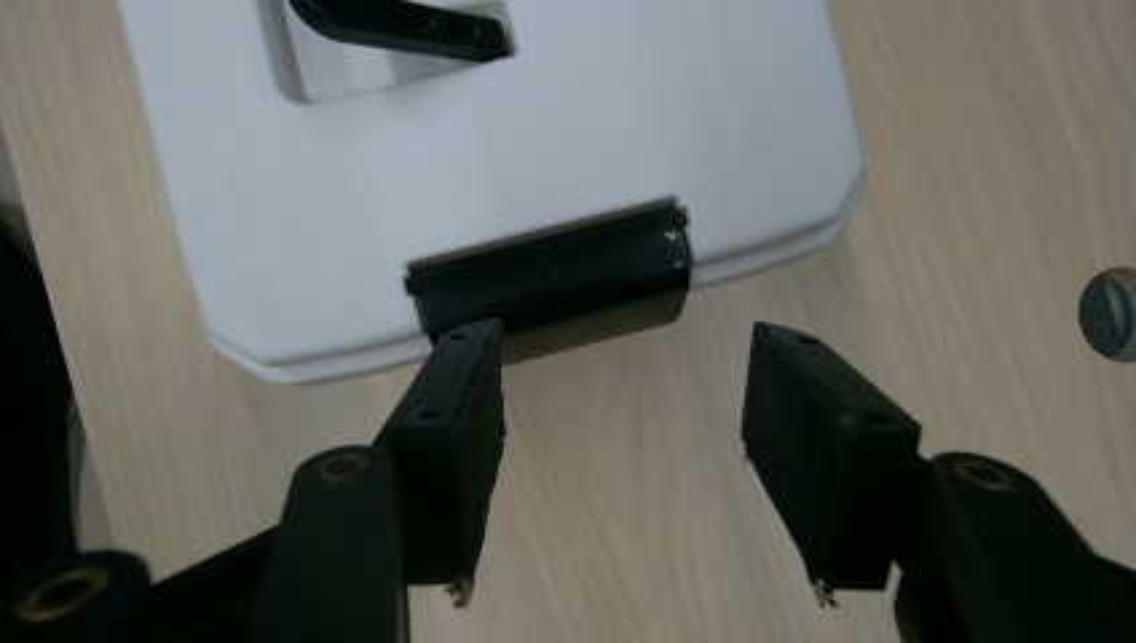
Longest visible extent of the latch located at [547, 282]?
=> 6.8 centimeters
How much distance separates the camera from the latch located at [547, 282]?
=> 14.2 centimeters
